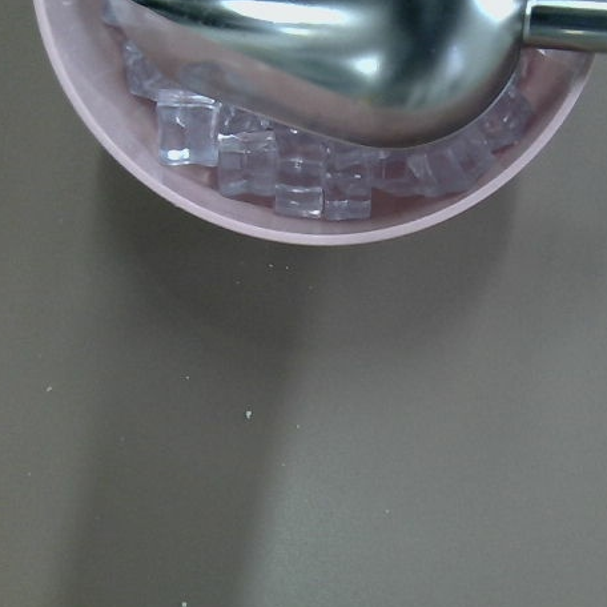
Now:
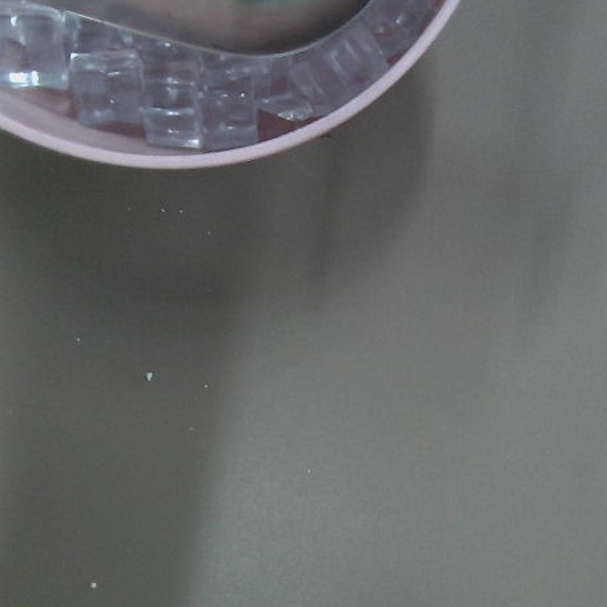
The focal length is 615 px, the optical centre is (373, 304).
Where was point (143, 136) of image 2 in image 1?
[270, 206]
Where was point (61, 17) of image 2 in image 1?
[218, 108]
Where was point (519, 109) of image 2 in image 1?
[594, 189]
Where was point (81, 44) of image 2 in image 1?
[229, 128]
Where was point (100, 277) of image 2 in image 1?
[211, 322]
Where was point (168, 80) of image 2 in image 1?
[298, 160]
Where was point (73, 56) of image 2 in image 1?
[220, 137]
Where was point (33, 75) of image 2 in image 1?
[185, 151]
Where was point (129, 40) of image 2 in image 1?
[265, 124]
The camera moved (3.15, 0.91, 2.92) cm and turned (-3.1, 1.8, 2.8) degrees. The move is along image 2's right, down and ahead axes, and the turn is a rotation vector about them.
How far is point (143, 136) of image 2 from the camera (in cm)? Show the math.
Same point in image 1: (270, 206)
Lens distortion: small
Without the rotation = (270, 206) rotated by (3.1, -1.8, -2.8) degrees = (243, 177)
Parallax in x = 243 - 143 = 100 px
Pixels from centre = 243 - 373 = -130 px
Depth = (focal length * move right - pixels from centre * move ahead) / parallax = (615 * 3.15 - (-130) * 2.92) / 100 = (1937.25 - (-379.6)) / 100 = 2316.85 / 100 = 23.2 cm
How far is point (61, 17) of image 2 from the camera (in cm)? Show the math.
Same point in image 1: (218, 108)
Lens distortion: small
Without the rotation = (218, 108) rotated by (3.1, -1.8, -2.8) degrees = (184, 77)
Parallax in x = 184 - 61 = 123 px
Pixels from centre = 184 - 373 = -189 px
Depth = (focal length * move right - pixels from centre * move ahead) / parallax = (615 * 3.15 - (-189) * 2.92) / 123 = (1937.25 - (-551.88)) / 123 = 2489.13 / 123 = 20.2 cm
